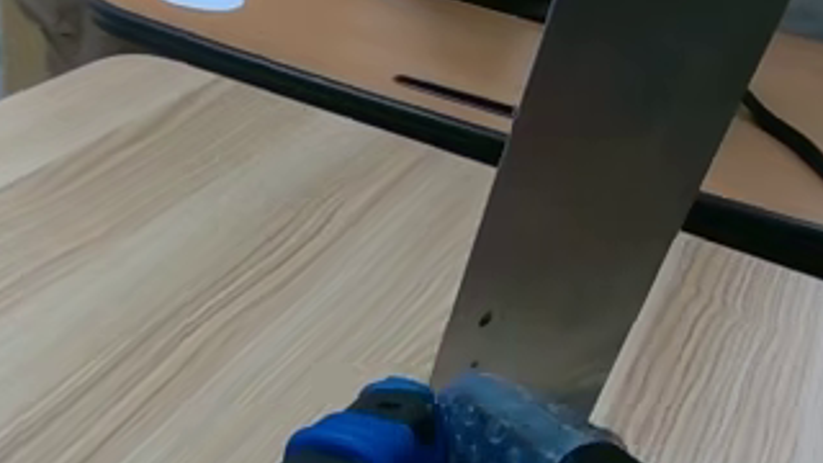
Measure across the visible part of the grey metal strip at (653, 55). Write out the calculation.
Real size ≈ 3.5 cm
Endpoints: (553, 8), (739, 97)
Size in pixels = √((739 - 553)² + (97 - 8)²) = 206 px
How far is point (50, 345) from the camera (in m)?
0.424
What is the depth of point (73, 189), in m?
0.530
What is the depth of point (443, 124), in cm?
66.3
